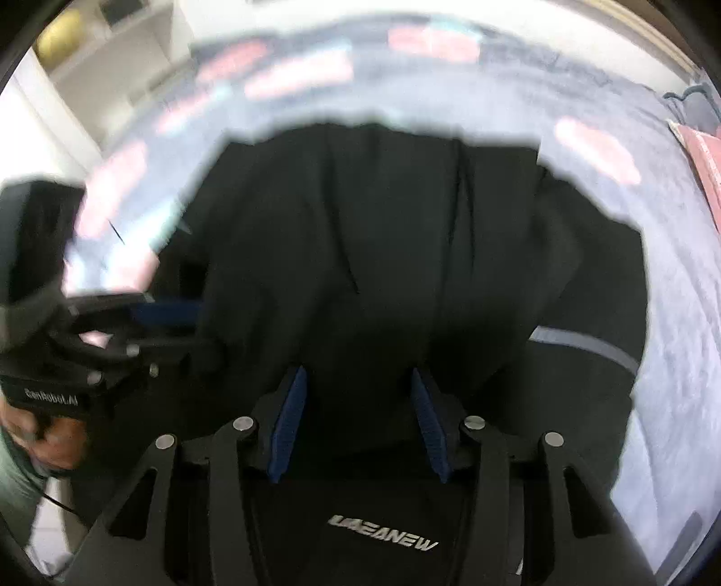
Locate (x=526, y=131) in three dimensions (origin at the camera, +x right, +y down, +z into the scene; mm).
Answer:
(223, -223, 268)

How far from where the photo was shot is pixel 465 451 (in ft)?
0.223

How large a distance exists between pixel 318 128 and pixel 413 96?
0.792 ft

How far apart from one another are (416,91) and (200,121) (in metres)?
0.415

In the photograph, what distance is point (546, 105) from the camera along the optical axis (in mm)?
290

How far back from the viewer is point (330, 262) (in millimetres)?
146

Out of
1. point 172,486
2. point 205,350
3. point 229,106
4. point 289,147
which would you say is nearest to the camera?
point 172,486

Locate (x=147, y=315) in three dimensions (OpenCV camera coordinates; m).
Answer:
(-0.133, 0.010, 0.136)

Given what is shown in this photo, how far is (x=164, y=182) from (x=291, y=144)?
308mm

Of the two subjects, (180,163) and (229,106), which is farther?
(229,106)

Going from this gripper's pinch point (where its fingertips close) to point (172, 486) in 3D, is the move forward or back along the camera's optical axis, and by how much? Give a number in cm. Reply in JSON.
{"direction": "back", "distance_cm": 8.2}

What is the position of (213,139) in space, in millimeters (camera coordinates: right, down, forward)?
(-243, -267, 359)

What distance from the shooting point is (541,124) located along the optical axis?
0.893 feet

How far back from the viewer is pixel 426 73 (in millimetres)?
353

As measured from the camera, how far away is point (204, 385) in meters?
0.139

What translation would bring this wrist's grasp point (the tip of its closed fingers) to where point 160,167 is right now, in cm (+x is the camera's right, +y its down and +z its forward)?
(-36.4, -27.9, 23.7)

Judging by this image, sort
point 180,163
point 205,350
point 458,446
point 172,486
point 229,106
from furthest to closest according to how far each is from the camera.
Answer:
point 229,106, point 180,163, point 205,350, point 458,446, point 172,486

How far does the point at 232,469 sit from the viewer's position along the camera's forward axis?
0.057m

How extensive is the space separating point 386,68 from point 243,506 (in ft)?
1.890

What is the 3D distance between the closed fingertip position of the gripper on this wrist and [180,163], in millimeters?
457

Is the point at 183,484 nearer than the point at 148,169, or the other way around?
the point at 183,484

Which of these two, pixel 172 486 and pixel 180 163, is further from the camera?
pixel 180 163

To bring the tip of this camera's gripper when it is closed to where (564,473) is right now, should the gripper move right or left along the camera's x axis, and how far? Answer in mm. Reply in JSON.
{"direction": "right", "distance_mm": 56}

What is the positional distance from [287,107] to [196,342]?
1.346 feet

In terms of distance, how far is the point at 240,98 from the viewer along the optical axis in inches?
15.69

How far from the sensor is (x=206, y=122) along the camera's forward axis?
39.1 cm

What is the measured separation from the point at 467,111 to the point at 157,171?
0.522m
